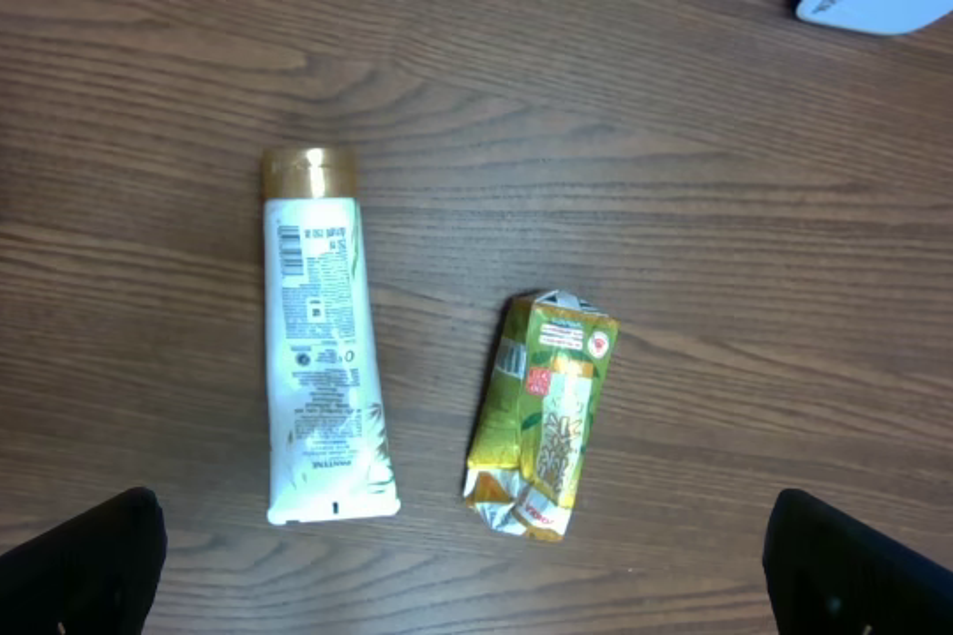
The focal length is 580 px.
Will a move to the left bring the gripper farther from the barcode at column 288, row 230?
No

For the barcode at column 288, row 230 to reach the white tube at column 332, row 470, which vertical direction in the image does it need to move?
down

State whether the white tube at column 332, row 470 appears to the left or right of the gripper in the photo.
left

